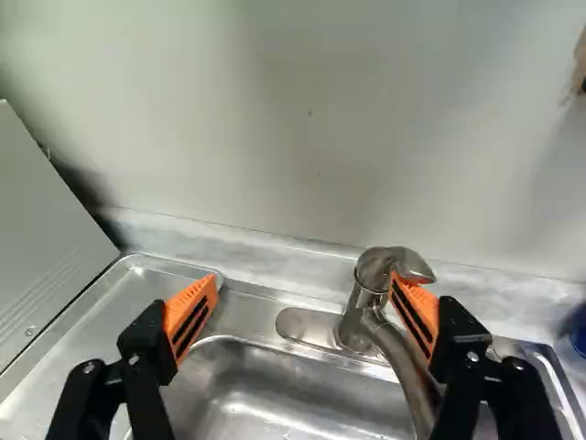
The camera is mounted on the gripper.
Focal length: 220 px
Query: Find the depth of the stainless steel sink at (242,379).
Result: 406mm.
